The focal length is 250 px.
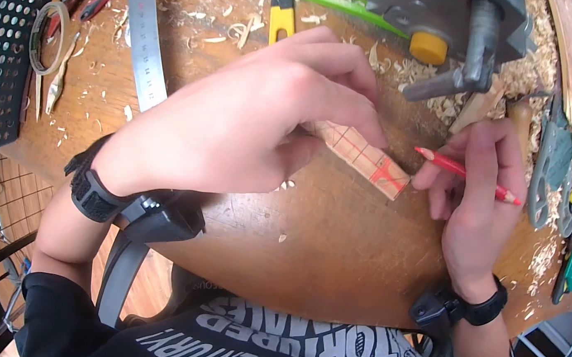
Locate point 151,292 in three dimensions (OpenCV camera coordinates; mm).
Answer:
(-727, 587, 1114)

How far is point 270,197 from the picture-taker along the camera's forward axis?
0.647 ft

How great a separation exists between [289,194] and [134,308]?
59.51 inches

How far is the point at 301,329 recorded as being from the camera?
24.5 cm

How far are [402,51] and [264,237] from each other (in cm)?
19.0

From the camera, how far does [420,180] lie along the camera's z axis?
155 millimetres

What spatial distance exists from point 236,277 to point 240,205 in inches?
2.67

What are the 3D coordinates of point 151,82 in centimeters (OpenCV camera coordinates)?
(-10.1, -7.3, 16.1)

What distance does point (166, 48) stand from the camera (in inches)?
6.79

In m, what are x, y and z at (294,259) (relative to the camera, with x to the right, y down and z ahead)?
(0.007, 0.068, 0.206)

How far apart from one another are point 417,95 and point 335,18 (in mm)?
89

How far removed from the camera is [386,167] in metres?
0.177

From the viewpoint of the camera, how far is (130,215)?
5.89 inches

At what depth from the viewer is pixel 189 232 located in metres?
0.155

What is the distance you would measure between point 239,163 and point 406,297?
21.6cm

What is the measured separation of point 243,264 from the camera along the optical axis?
20.8 cm

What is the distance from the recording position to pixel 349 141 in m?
0.174
